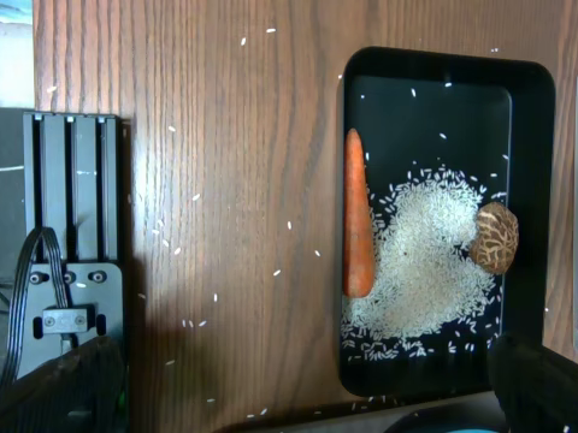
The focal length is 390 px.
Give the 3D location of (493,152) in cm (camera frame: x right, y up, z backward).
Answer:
(18.7, 5.9, -34.9)

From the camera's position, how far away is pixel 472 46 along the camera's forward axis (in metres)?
0.34

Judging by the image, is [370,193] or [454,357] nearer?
[370,193]

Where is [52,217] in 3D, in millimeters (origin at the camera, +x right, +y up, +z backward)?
(-163, 0, -276)

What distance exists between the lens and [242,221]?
0.32 meters

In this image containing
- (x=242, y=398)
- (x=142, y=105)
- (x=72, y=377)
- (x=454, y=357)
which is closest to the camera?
(x=72, y=377)

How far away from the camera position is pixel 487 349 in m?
0.36

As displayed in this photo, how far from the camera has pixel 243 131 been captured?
0.31 m

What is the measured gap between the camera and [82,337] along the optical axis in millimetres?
276

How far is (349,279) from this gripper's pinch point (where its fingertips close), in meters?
0.22

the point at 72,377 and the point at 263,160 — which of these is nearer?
the point at 72,377

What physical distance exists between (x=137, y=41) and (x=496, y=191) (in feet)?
1.07

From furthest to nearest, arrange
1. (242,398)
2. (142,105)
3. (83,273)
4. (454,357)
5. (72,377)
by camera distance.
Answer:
(454,357), (242,398), (142,105), (83,273), (72,377)

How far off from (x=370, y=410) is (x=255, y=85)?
297mm

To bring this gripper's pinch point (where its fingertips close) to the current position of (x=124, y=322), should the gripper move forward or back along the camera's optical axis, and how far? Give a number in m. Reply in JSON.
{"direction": "forward", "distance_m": 0.187}

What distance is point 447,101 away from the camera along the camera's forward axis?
337 millimetres

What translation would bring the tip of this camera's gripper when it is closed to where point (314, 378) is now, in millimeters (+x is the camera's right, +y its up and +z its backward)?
(19, -107, -243)

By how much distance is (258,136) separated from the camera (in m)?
0.32

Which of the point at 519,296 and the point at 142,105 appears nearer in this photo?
the point at 142,105

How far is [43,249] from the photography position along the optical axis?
270 millimetres

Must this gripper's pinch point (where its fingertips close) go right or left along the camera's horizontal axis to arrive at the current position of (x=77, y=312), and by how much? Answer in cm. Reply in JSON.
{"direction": "left", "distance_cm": 14.7}

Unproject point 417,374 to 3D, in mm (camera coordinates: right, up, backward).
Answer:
(116, -143, -346)

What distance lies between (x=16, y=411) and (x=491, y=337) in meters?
0.39

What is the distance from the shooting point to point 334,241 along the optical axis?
0.33m

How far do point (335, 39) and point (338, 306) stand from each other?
0.732 feet

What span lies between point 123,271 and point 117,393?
0.662 feet

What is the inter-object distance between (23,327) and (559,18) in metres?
0.51
